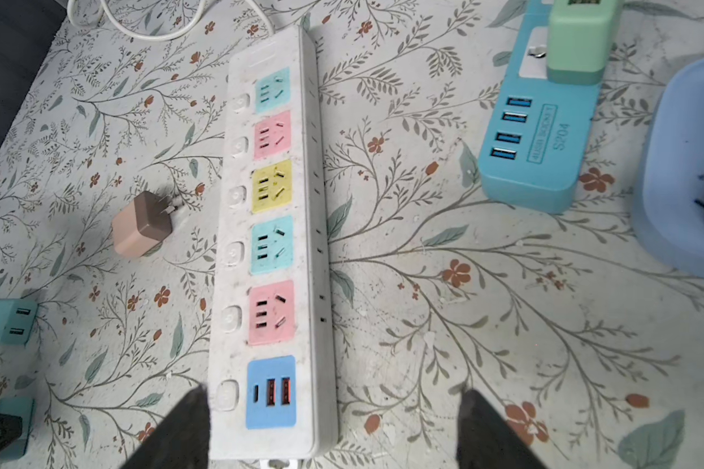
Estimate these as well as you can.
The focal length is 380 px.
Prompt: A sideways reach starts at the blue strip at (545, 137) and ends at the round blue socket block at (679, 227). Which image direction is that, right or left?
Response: right

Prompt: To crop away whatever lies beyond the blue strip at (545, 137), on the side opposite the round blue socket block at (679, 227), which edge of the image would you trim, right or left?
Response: left

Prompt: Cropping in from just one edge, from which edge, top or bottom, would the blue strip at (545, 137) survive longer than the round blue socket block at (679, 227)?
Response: bottom

